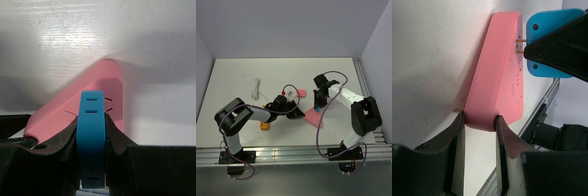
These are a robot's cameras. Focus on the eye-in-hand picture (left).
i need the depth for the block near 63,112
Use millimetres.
It's about 160 mm away.
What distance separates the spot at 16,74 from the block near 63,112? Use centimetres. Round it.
Estimated: 8 cm.
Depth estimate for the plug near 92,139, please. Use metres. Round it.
0.09 m from the camera.
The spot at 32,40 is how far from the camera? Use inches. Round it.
It's 6 in away.
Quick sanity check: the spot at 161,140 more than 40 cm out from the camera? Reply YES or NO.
NO
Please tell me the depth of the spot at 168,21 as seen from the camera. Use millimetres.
It's about 126 mm away.
